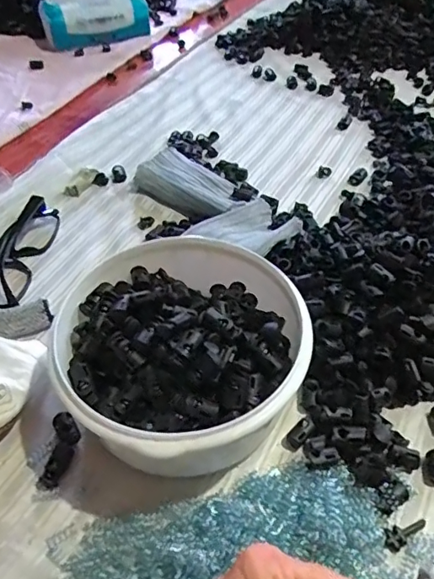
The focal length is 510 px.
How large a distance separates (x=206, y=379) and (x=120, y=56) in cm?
72.3

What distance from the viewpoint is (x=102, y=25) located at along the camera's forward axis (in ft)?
2.71

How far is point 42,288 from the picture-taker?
0.46 meters

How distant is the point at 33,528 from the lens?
316 millimetres

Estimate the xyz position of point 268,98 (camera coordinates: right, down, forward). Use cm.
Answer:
(6.9, -25.7, 68.5)

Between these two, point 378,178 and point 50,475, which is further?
point 378,178

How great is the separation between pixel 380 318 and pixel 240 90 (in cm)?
45.6

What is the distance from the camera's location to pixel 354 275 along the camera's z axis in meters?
0.40

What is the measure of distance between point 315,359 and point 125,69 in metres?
0.60

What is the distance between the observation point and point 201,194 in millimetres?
506

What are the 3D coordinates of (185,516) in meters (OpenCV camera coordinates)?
(-0.019, 0.136, 0.311)

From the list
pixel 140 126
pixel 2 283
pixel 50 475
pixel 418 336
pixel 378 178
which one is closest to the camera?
pixel 50 475

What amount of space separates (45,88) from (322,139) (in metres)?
0.42

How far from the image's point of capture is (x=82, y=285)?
35.3cm

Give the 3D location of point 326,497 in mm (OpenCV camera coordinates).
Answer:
(66, 125, 310)

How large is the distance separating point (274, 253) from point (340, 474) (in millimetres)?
188

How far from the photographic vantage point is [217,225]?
460 millimetres

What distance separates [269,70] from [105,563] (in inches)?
26.10

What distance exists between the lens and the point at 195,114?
26.04 inches

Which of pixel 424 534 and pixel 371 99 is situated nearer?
pixel 424 534

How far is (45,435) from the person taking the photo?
35.8cm

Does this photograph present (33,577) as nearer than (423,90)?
Yes

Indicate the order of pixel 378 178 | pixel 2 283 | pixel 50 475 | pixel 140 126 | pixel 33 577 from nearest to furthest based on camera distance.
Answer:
1. pixel 33 577
2. pixel 50 475
3. pixel 2 283
4. pixel 378 178
5. pixel 140 126
